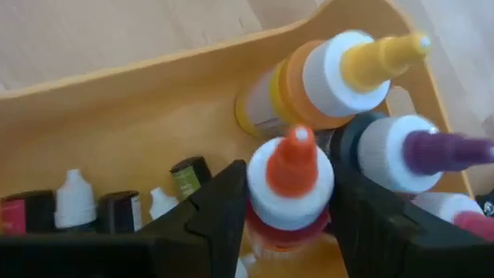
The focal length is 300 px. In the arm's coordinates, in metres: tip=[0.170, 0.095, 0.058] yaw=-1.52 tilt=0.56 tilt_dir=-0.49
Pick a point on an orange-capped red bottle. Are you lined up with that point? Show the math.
Orange-capped red bottle: pixel (288, 176)
Going straight down, the gripper lands at: (289, 180)
Gap right in the picture ≈ -0.013 m
Gap up in the picture ≈ 0.003 m
Picture right, in the arm's axes = (cos(yaw), sin(yaw)) = (cos(-1.52), sin(-1.52)) = (0.051, -0.999)
Picture up, in the arm's axes = (-sin(yaw), cos(yaw)) = (0.999, 0.051)
Move = gap right × picture right + gap up × picture up = -0.013 × (0.051, -0.999) + 0.003 × (0.999, 0.051) = (0.002, 0.013) m
Goal = tip + move = (0.170, 0.095) + (0.002, 0.013) = (0.172, 0.108) m
Length of the move = √(0.002² + 0.013²) = 0.013 m
Lined up (within 0.02 m)? 0.013 < 0.02, so yes
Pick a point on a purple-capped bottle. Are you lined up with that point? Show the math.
Purple-capped bottle: pixel (428, 152)
Going straight down, the gripper lands at: (289, 180)
Gap right in the picture ≈ 0.032 m
Gap up in the picture ≈ 0.009 m
Picture right, in the arm's axes = (cos(yaw), sin(yaw)) = (cos(-1.52), sin(-1.52)) = (0.051, -0.999)
Picture up, in the arm's axes = (-sin(yaw), cos(yaw)) = (0.999, 0.051)
Move = gap right × picture right + gap up × picture up = 0.032 × (0.051, -0.999) + 0.009 × (0.999, 0.051) = (0.011, -0.032) m
Goal = tip + move = (0.170, 0.095) + (0.011, -0.032) = (0.181, 0.063) m
Length of the move = √(0.011² + (-0.032)²) = 0.034 m
Lined up (within 0.02 m)? 0.034 ≥ 0.02, so no
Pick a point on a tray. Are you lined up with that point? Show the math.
Tray: pixel (150, 65)
Going straight down, the gripper lands at: (289, 180)
Gap right in the picture ≈ -0.049 m
Gap up in the picture ≈ 0.043 m
Picture right, in the arm's axes = (cos(yaw), sin(yaw)) = (cos(-1.52), sin(-1.52)) = (0.051, -0.999)
Picture up, in the arm's axes = (-sin(yaw), cos(yaw)) = (0.999, 0.051)
Move = gap right × picture right + gap up × picture up = -0.049 × (0.051, -0.999) + 0.043 × (0.999, 0.051) = (0.040, 0.051) m
Goal = tip + move = (0.170, 0.095) + (0.040, 0.051) = (0.210, 0.146) m
Length of the move = √(0.040² + 0.051²) = 0.065 m
Lined up (within 0.02 m)? 0.065 ≥ 0.02, so no
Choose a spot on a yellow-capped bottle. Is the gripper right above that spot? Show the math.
Yellow-capped bottle: pixel (353, 69)
Going straight down, the gripper lands at: (289, 180)
Gap right in the picture ≈ 0.013 m
Gap up in the picture ≈ 0.035 m
Picture right, in the arm's axes = (cos(yaw), sin(yaw)) = (cos(-1.52), sin(-1.52)) = (0.051, -0.999)
Picture up, in the arm's axes = (-sin(yaw), cos(yaw)) = (0.999, 0.051)
Move = gap right × picture right + gap up × picture up = 0.013 × (0.051, -0.999) + 0.035 × (0.999, 0.051) = (0.036, -0.011) m
Goal = tip + move = (0.170, 0.095) + (0.036, -0.011) = (0.206, 0.084) m
Length of the move = √(0.036² + (-0.011)²) = 0.038 m
Lined up (within 0.02 m)? 0.038 ≥ 0.02, so no
